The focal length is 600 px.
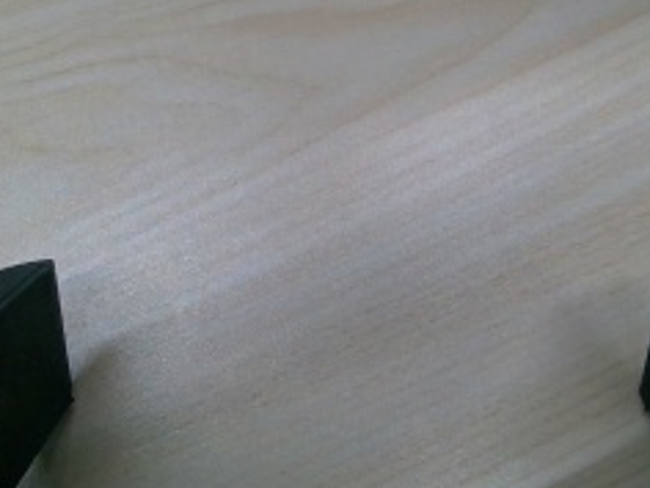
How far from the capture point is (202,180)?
152mm

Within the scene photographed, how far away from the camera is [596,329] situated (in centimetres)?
14.0

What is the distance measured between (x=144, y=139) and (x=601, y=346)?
0.396ft

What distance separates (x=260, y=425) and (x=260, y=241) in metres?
0.043

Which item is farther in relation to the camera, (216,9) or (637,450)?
(216,9)

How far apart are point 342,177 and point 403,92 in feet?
0.105

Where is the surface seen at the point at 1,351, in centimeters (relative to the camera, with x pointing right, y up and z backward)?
(-4.1, -1.4, -7.4)

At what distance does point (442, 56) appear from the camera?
0.558 ft

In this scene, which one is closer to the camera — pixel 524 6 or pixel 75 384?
pixel 75 384

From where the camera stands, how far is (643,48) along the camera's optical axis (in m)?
0.176

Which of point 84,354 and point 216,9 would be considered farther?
point 216,9

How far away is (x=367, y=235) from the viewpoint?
14.6 cm

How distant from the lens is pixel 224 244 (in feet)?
0.470

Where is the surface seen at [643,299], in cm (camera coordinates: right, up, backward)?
(7.5, -1.3, -14.4)

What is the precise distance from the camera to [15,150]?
0.149m

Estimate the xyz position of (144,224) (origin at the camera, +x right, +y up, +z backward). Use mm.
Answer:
(-44, 5, -144)

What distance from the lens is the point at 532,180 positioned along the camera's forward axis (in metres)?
0.155

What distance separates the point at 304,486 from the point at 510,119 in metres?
0.107

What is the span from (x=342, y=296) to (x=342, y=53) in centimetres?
7.3

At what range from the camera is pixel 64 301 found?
131 mm

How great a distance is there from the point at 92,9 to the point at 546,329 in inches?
5.89
